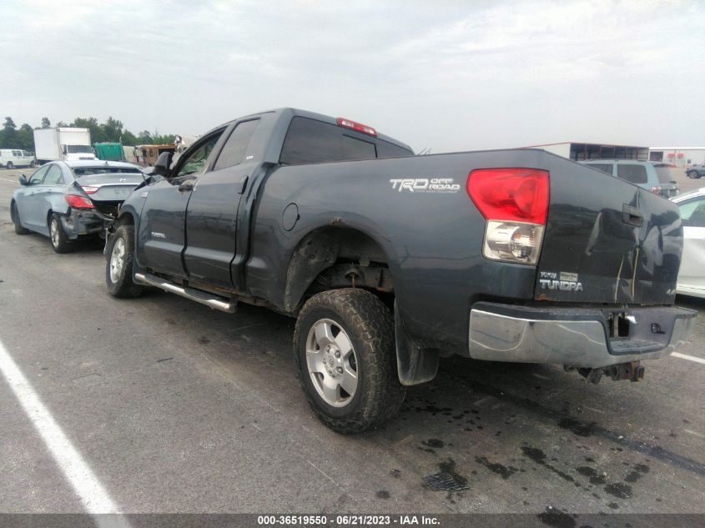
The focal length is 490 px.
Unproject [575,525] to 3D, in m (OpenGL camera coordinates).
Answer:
(1.02, -1.20, -2.27)

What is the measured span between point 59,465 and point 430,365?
6.90 ft

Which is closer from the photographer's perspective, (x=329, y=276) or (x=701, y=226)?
(x=329, y=276)

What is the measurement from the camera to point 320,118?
421 centimetres

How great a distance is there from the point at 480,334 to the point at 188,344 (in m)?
3.08

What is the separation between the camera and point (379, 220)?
2684 mm

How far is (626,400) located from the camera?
363cm

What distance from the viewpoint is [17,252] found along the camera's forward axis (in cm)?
926

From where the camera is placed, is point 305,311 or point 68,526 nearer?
point 68,526

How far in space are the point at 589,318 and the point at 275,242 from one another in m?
1.98

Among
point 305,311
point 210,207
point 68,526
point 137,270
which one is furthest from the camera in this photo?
point 137,270

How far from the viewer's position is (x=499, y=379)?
3953mm

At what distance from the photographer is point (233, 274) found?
12.4 ft

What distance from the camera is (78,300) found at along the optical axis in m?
6.00

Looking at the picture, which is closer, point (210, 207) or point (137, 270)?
point (210, 207)

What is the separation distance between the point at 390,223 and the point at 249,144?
1860mm

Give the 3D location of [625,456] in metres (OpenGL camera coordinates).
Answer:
(1.59, -1.12, -2.87)

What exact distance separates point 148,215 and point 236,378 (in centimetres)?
223

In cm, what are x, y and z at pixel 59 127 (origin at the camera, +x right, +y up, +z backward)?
(-2474, 1156, -4175)

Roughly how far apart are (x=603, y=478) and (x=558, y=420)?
0.65 metres

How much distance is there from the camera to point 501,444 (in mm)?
2969

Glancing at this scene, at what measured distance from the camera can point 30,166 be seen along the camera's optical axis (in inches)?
2287

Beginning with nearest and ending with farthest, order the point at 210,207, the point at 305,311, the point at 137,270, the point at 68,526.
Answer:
the point at 68,526 → the point at 305,311 → the point at 210,207 → the point at 137,270
